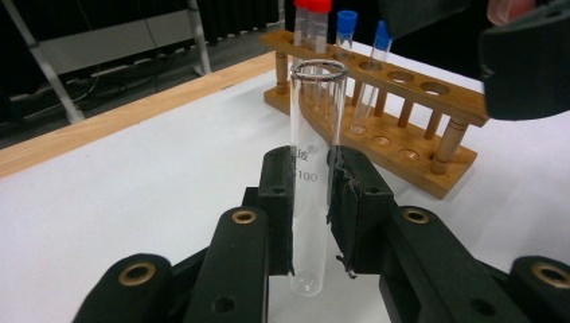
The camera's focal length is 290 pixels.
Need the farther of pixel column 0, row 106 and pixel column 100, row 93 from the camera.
pixel column 100, row 93

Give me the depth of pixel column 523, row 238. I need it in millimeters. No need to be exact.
225

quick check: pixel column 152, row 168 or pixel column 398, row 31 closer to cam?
pixel column 398, row 31

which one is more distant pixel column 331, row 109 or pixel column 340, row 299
pixel column 340, row 299

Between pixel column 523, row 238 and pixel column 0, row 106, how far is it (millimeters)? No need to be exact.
1745

